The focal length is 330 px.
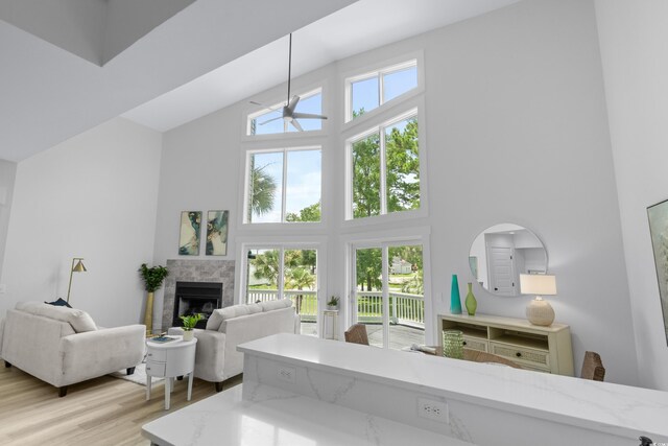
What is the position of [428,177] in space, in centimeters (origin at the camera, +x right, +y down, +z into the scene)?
(136, -66, 470)

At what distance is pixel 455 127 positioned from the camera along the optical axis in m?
4.48

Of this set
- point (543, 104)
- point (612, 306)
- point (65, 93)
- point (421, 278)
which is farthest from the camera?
point (421, 278)

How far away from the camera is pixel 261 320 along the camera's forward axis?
4.16 meters

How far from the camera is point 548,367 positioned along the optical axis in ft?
10.2

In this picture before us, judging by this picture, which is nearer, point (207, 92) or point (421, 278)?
point (421, 278)

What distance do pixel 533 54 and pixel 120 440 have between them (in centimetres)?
574

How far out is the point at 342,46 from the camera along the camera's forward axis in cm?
583

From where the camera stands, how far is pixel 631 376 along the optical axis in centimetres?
305

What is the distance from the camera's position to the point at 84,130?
2781mm

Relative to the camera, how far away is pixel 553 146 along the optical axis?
3672 mm

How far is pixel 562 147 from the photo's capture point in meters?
3.62

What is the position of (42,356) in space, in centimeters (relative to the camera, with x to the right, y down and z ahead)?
(-318, 146, 355)

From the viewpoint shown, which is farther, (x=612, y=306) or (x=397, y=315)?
(x=397, y=315)

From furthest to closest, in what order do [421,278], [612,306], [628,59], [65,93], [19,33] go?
1. [421,278]
2. [612,306]
3. [628,59]
4. [65,93]
5. [19,33]

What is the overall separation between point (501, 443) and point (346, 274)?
15.9ft

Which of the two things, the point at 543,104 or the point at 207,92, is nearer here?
the point at 543,104

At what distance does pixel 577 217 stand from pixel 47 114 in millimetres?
4933

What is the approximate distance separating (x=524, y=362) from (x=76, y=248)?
7168mm

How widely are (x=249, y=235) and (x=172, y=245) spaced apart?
189cm

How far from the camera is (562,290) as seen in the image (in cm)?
350

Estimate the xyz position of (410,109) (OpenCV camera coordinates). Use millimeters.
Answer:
(1185, -1758, 5031)

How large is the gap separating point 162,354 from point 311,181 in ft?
13.5
